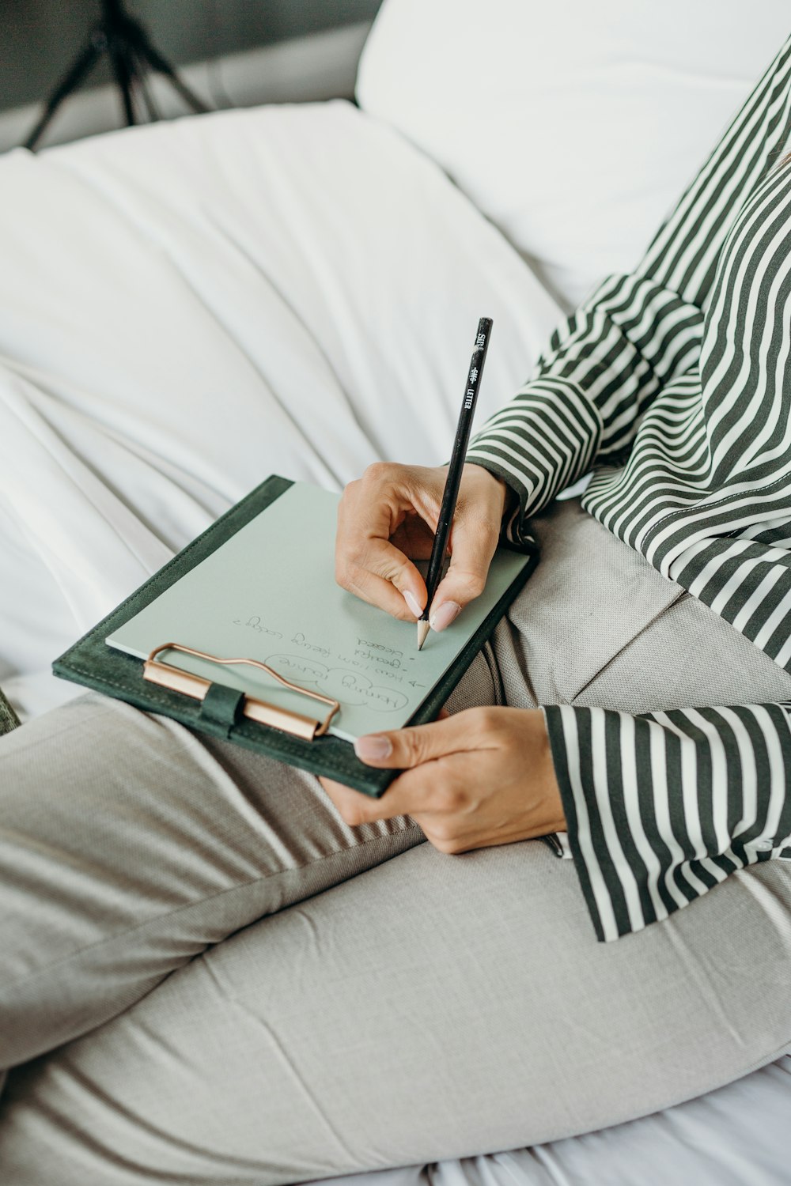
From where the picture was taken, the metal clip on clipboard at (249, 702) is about 0.592 meters away.
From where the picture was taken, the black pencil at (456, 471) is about 0.638 meters away.
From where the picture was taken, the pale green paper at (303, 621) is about 0.653 meters away.
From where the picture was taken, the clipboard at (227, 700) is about 0.588 meters away.
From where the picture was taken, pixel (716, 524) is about 0.694 meters away.
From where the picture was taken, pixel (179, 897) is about 0.590 meters away.
